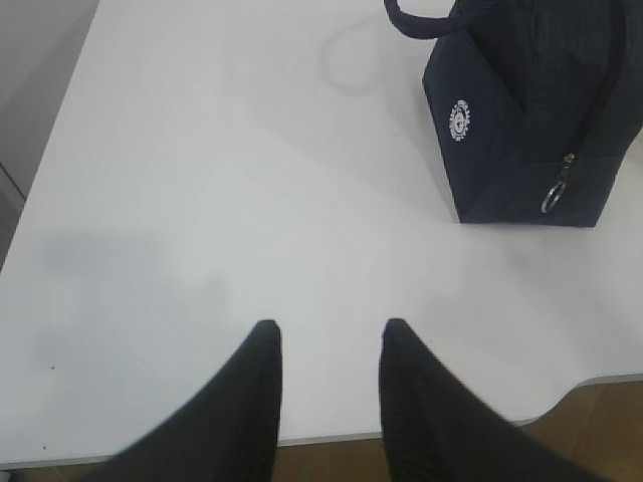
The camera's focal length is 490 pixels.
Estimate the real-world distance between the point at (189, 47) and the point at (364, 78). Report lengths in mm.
Around 209 mm

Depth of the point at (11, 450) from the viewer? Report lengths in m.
Around 0.316 m

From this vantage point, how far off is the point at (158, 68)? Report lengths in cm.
Around 55.8 cm

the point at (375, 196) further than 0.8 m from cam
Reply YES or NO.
NO

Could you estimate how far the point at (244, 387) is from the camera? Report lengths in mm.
Around 86 mm

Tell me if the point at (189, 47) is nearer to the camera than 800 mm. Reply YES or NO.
YES

